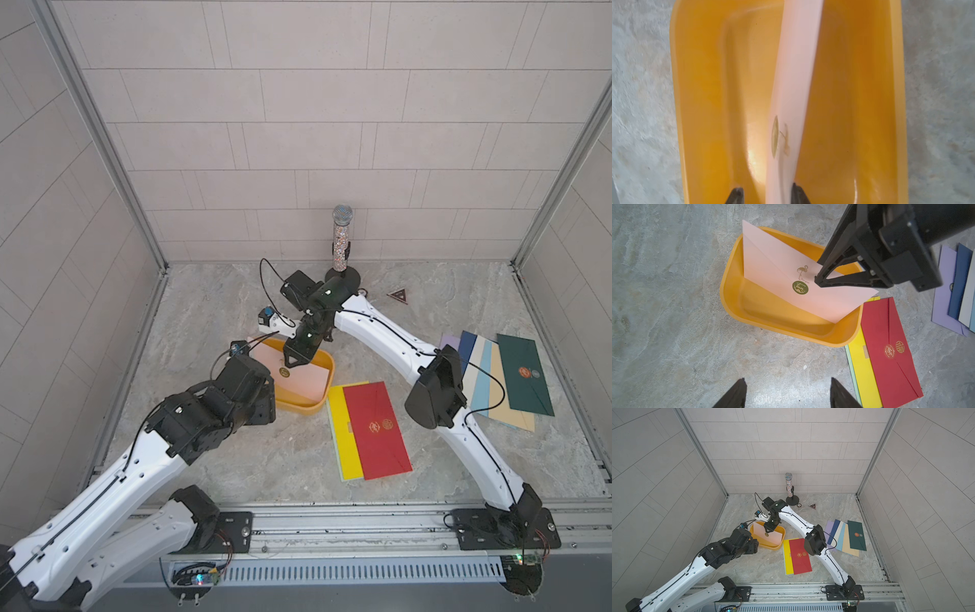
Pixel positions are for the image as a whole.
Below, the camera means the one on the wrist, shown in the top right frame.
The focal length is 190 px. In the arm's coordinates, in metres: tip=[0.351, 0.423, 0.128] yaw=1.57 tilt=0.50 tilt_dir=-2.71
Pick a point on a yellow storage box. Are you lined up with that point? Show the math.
Yellow storage box: at (706, 56)
Where the gripper would land: (789, 136)
Error right in the picture ≈ -0.086 m
Error up in the picture ≈ 0.080 m
Picture right, in the arm's axes = (cos(yaw), sin(yaw)) = (cos(1.57), sin(1.57)) = (0.001, 1.000)
Picture up, in the arm's axes = (-sin(yaw), cos(yaw)) = (-1.000, 0.001)
Move = error right × picture right + error up × picture up = -0.086 × (0.001, 1.000) + 0.080 × (-1.000, 0.001) = (-0.080, -0.086) m
Target = tip + move = (0.351, 0.423) + (-0.080, -0.086) = (0.271, 0.337) m
Distance to move = √((-0.080)² + (-0.086)²) = 0.117 m
Lined up (within 0.02 m)? 0.117 ≥ 0.02, so no
